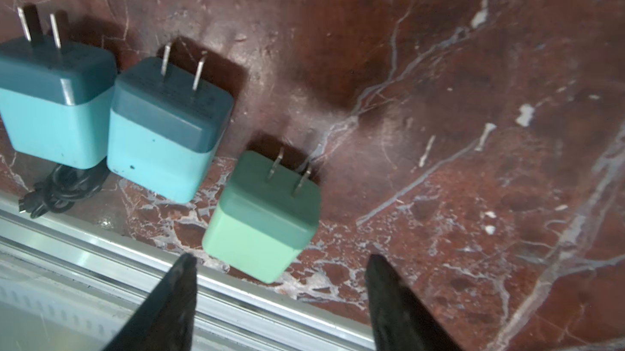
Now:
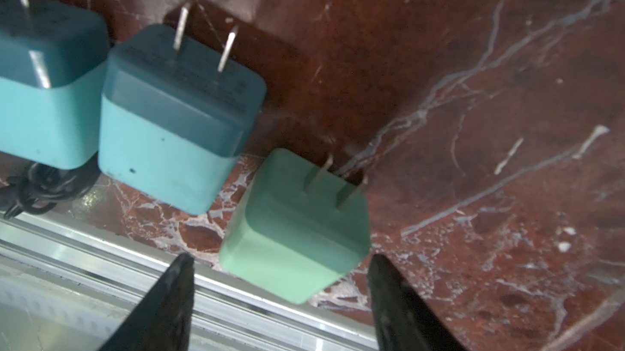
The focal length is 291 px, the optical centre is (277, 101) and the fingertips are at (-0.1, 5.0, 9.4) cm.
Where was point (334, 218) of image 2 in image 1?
[289, 203]
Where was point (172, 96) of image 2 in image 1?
[159, 108]
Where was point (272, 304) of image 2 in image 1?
[260, 298]
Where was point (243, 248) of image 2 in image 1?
[220, 232]
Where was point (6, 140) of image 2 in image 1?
[39, 146]
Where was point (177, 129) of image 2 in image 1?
[163, 132]
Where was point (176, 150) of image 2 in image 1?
[163, 148]
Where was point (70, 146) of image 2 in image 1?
[87, 150]
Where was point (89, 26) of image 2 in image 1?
[103, 60]
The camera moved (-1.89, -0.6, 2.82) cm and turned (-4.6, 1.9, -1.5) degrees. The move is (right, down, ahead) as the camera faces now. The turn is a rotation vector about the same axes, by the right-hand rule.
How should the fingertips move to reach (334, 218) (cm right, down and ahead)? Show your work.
Match in image 1: (289, 203)
Lens distortion: small
With the camera's turn undone = (289, 203) rotated by (4.6, -1.9, 1.5) degrees = (277, 178)
Disparity in x = 277 - 334 = -57 px
Pixels from centre = 277 - 277 = 0 px
Depth = (focal length × move right - pixels from centre × move ahead) / disparity = (291 × (-1.89) - 0 × 2.82) / (-57) = (-549.99 - 0) / (-57) = -549.99 / (-57) = 9.6 cm
Right of the camera ≈ 1.9 cm
Down from the camera ≈ 3.6 cm
From the fingertips = (right, down, depth) - fingertips = (1.9, 3.6, 9.6) - (-0.1, 5.0, 9.4) = (2.0, -1.4, 0.2) cm
Would closing now pinch that exact spot? maybe
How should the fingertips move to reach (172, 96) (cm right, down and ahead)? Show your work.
Match in image 1: (159, 108)
Lens distortion: small
With the camera's turn undone = (159, 108) rotated by (4.6, -1.9, 1.5) degrees = (148, 81)
Disparity in x = 148 - 172 = -24 px
Pixels from centre = 148 - 277 = -129 px
Depth = (focal length × move right - pixels from centre × move ahead) / disparity = (291 × (-1.89) - (-129) × 2.82) / (-24) = (-549.99 - (-363.78)) / (-24) = -186.21 / (-24) = 7.8 cm
Right of the camera = (x - centre x) × depth / focal length = (172 - 277) × 7.8 / 291 = -2.8 cm
Down from the camera = (y - centre y) × depth / focal length = (96 - 101) × 7.8 / 291 = -0.1 cm
From the fingertips = (right, down, depth) - fingertips = (-2.8, -0.1, 7.8) - (-0.1, 5.0, 9.4) = (-2.7, -5.1, -1.6) cm
Would closing now pinch that exact spot? no
